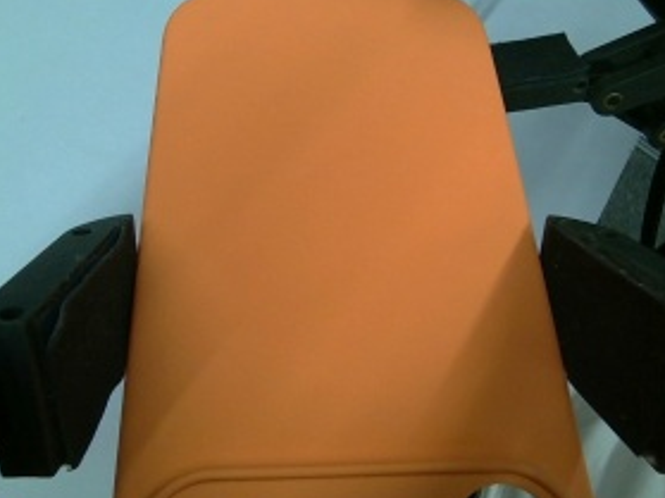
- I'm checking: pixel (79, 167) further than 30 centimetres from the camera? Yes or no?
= No
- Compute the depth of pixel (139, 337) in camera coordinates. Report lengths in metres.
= 0.085
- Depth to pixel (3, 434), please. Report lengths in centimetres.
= 6.7
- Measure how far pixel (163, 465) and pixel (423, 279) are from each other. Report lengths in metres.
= 0.052
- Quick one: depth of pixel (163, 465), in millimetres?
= 77
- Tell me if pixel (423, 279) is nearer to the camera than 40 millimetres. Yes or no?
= No
